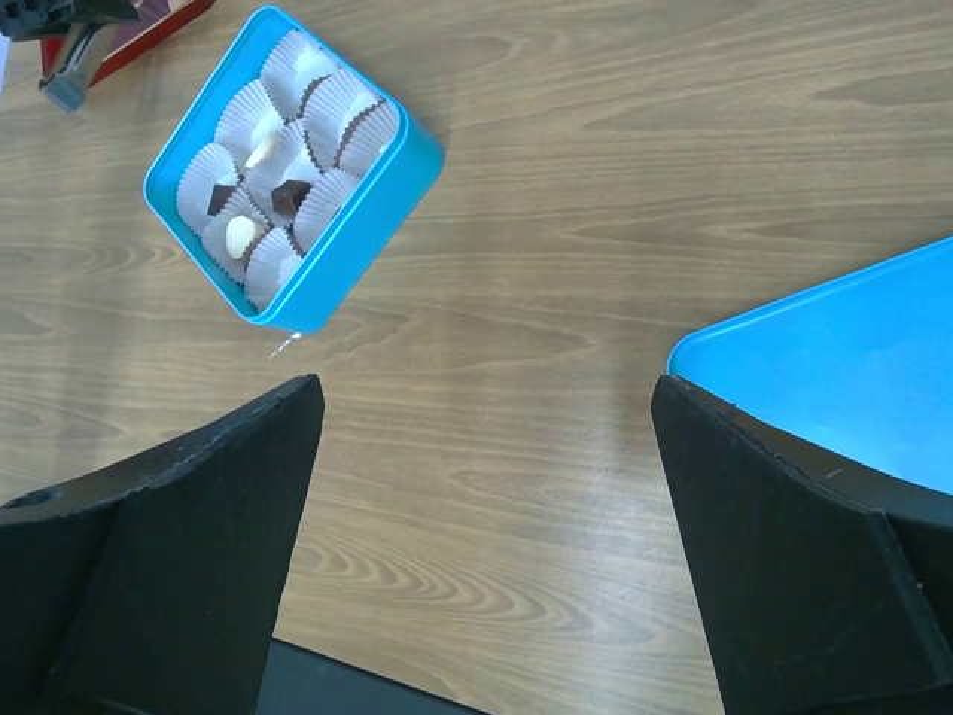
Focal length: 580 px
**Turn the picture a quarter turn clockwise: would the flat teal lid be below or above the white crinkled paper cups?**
Below

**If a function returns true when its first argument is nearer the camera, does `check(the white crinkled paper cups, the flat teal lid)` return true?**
No

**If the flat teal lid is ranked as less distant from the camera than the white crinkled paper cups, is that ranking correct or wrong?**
Correct

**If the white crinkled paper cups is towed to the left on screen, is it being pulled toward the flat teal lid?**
No

